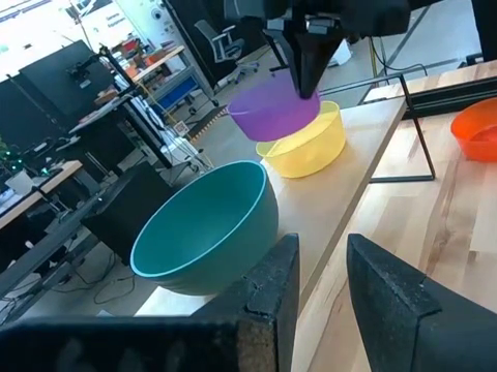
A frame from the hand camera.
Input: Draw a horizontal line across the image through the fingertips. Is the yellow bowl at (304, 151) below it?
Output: no
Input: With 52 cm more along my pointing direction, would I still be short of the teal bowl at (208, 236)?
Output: no
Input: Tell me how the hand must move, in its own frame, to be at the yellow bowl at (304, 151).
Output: 0.3 cm right; 3.7 cm down; 28.6 cm forward
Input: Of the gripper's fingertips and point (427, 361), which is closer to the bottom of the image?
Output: point (427, 361)
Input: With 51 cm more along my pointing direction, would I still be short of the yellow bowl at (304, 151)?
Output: no
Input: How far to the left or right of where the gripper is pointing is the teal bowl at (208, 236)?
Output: 10.6 cm left
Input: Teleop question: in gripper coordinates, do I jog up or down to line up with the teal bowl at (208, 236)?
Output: down
